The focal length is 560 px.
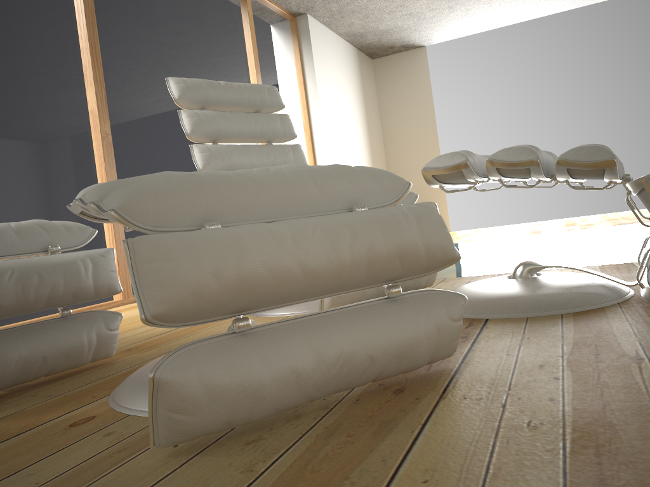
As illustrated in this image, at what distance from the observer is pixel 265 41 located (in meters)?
5.09

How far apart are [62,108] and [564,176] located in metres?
2.52

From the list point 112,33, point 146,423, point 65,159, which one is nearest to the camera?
point 146,423

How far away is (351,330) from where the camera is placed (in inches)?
34.3

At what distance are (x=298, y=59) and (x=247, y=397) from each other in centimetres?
531

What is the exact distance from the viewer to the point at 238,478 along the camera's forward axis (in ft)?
2.17

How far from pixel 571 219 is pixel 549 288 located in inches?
208

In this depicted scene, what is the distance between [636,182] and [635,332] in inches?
13.6

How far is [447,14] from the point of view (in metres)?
6.28

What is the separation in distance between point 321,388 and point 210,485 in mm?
234

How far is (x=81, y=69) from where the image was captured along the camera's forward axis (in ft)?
9.98

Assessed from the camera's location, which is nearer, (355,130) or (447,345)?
(447,345)

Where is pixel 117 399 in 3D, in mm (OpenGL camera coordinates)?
(-389, -324, -1056)

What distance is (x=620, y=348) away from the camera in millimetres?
988

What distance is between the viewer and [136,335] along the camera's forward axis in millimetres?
1911

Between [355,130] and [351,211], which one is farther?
[355,130]

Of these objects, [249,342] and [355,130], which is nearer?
[249,342]

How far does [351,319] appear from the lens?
891mm

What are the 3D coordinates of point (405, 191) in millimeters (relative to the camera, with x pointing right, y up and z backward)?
(156, 69, -1091)

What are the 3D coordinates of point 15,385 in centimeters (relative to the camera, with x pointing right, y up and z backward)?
(-69, -36, -126)

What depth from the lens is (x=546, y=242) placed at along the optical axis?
3531 millimetres

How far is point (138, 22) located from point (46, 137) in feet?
3.71

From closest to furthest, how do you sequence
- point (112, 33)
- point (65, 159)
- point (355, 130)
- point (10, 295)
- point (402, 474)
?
1. point (402, 474)
2. point (10, 295)
3. point (65, 159)
4. point (112, 33)
5. point (355, 130)
